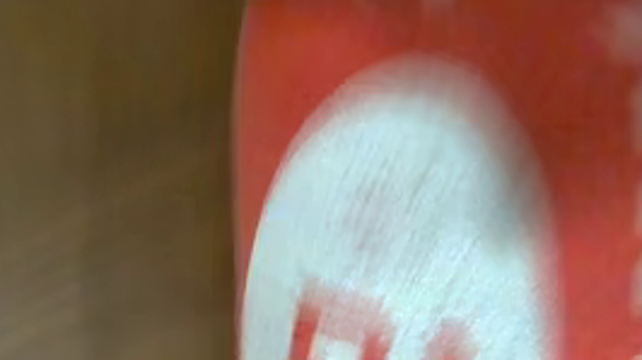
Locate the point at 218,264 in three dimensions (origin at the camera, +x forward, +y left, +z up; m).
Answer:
(0.167, 0.022, -0.018)

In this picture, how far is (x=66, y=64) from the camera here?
147 mm

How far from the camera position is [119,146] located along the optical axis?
0.505ft

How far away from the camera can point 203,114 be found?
0.519ft

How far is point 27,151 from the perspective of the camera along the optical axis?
0.486ft

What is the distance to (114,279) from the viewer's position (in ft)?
0.53

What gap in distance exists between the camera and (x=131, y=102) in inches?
6.01

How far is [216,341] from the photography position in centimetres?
17.1

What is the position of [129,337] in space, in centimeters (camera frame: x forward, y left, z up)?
(16.4, 4.1, -3.3)

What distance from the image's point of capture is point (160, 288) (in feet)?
0.54

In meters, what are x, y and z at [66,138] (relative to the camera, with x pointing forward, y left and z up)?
(0.150, 0.050, 0.008)

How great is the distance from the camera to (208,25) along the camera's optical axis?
15.4cm
